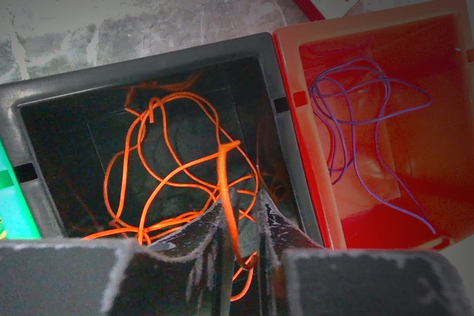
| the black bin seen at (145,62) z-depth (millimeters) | 121 |
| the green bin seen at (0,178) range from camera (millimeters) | 111 |
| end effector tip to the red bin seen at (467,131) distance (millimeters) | 143 |
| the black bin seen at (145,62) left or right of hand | left |
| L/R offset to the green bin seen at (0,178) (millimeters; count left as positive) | +96 |
